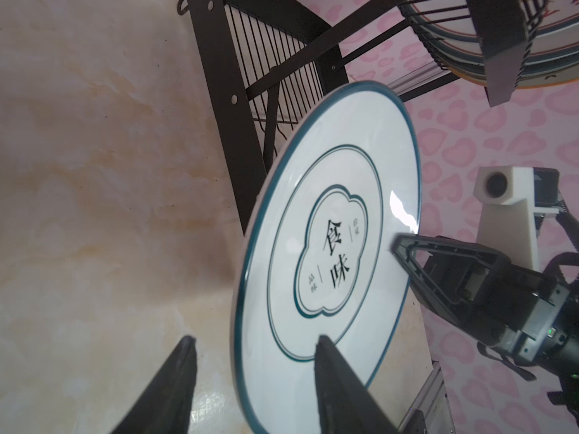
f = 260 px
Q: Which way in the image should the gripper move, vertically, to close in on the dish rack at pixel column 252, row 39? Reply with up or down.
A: up
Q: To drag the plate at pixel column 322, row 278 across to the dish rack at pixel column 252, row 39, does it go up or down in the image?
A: up
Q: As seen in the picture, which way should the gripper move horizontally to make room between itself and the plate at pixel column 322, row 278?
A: left
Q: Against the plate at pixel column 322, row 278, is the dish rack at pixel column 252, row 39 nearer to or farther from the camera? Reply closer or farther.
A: farther
